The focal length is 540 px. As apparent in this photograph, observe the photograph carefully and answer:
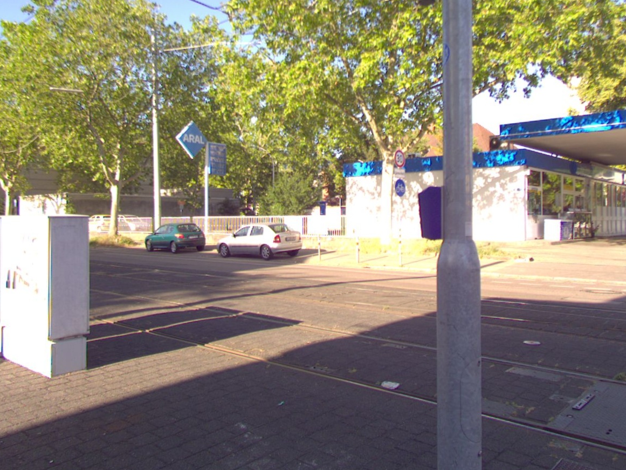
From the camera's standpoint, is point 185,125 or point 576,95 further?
point 576,95

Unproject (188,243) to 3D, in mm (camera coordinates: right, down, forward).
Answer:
(-5946, 370, 25716)

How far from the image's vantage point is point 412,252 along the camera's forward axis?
794 inches

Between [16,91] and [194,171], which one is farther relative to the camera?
[194,171]

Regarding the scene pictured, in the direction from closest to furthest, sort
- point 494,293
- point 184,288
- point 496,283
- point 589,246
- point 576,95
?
point 494,293, point 184,288, point 496,283, point 589,246, point 576,95

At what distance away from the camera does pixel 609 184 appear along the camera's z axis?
110ft

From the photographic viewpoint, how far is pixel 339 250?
24.2m

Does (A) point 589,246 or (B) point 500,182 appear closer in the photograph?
(A) point 589,246

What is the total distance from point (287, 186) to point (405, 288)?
74.4 feet

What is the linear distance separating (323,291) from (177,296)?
2665 mm

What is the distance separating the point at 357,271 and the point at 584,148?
1612cm

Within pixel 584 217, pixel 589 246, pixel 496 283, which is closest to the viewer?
pixel 496 283

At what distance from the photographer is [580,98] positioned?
51.3m

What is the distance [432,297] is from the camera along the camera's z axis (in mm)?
9244

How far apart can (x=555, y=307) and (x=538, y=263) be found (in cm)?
941

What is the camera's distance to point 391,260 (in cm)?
1940

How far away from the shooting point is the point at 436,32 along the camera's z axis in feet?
6.04

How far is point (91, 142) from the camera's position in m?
36.1

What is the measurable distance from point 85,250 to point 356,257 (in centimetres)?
1645

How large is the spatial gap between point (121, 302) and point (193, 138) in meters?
22.8

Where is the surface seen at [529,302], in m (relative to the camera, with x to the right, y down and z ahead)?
(3.46, 1.05, 8.64)

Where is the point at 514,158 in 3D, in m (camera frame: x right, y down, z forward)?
(8.58, -3.14, 22.74)

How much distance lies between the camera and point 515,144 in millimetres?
24178
